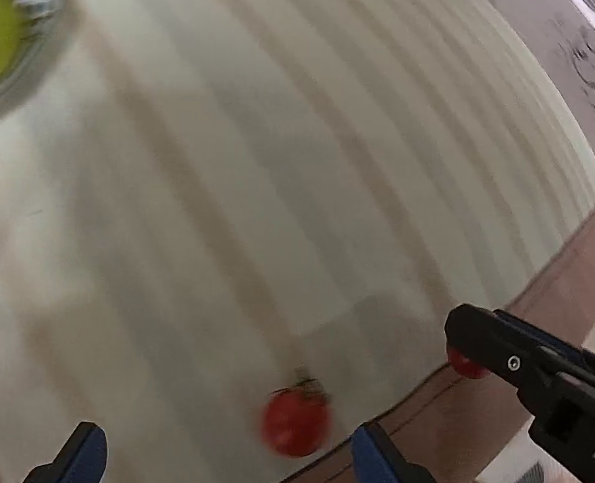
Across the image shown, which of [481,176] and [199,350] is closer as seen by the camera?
[199,350]

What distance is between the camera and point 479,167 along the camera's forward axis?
225 mm

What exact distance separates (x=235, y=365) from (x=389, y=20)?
0.816ft

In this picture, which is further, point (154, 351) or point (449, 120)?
point (449, 120)

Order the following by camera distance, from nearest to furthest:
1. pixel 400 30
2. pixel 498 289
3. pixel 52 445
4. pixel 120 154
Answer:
pixel 52 445 < pixel 120 154 < pixel 498 289 < pixel 400 30

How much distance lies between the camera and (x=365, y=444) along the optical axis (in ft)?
0.324

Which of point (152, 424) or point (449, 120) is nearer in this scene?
point (152, 424)

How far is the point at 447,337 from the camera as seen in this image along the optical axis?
0.472 feet

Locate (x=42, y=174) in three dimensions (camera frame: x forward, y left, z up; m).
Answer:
(0.146, 0.113, 0.037)

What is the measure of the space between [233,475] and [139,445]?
0.043 m

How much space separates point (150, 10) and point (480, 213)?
0.739 feet

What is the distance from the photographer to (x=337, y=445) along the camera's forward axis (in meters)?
0.156

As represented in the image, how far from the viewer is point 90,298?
141 mm

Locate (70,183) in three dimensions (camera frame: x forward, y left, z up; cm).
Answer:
(14.9, 9.9, 3.0)

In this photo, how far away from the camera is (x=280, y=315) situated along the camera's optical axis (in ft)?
0.534

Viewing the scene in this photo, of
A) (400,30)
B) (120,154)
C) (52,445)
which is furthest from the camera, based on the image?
(400,30)

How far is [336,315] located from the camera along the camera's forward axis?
17.0 cm

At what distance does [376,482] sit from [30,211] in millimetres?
171

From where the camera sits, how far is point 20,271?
13.4 cm

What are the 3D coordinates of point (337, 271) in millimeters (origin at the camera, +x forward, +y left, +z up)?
(176, -19, -13)

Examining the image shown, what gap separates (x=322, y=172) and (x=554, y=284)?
18.5 centimetres

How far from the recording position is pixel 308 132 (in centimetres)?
19.0

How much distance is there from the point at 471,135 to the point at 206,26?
174mm
